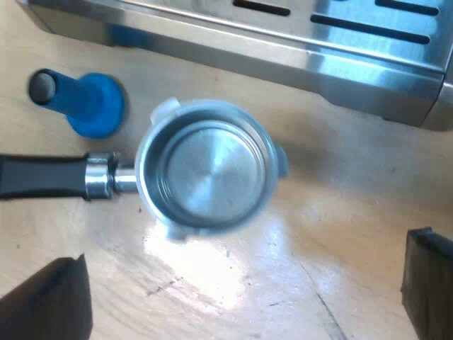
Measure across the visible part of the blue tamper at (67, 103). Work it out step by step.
Actual span ≈ 7.1 cm
Edge pixels: (32, 100), (126, 108)
Span in the image = √((126 - 32)² + (108 - 100)²) = 94 px
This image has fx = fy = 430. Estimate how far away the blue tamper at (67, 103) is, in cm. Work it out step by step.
Distance = focal length × actual span / span in the image = 430 × 7.1 / 94 = 32.5 cm
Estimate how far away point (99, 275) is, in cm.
34.6
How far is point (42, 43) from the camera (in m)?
0.366
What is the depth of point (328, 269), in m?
0.299
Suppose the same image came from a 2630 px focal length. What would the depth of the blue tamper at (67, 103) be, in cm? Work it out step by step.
Distance = focal length × actual span / span in the image = 2630 × 7.1 / 94 = 198.6 cm
